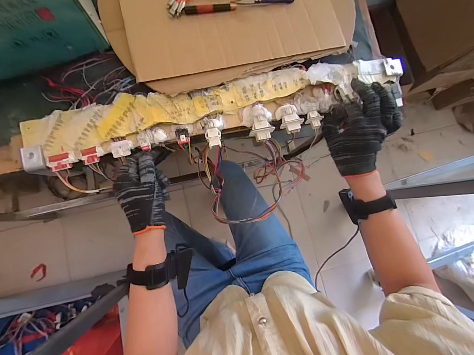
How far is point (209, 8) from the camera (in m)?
0.382
